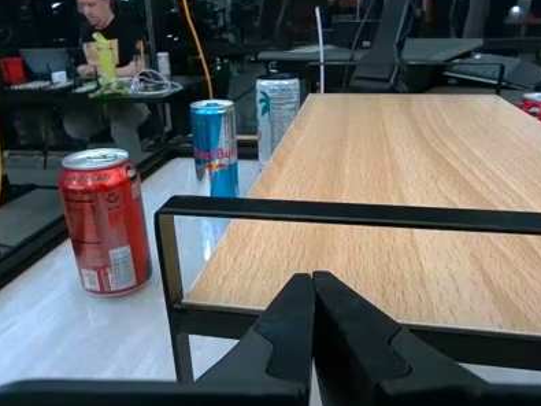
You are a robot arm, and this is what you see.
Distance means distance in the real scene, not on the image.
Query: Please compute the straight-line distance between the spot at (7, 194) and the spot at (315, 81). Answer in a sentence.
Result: The spot at (7, 194) and the spot at (315, 81) sit about 2754 millimeters from each other.
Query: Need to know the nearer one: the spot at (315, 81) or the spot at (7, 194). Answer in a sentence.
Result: Of the spot at (315, 81) and the spot at (7, 194), the lower depth value goes to the spot at (315, 81).
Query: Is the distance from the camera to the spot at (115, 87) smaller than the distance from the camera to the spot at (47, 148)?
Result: Yes.
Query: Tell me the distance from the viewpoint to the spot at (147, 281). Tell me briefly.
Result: The spot at (147, 281) sits 413 millimeters from the camera.
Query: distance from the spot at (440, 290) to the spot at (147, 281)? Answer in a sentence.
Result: The vector from the spot at (440, 290) to the spot at (147, 281) has a length of 325 millimeters.
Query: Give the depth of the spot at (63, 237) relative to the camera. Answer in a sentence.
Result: Looking through the camera, the spot at (63, 237) is about 501 millimeters away.
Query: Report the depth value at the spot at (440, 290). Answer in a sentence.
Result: In camera coordinates, the spot at (440, 290) has a depth of 140 millimeters.
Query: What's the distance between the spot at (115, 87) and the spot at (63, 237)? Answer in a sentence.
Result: The distance of the spot at (115, 87) from the spot at (63, 237) is about 1859 millimeters.
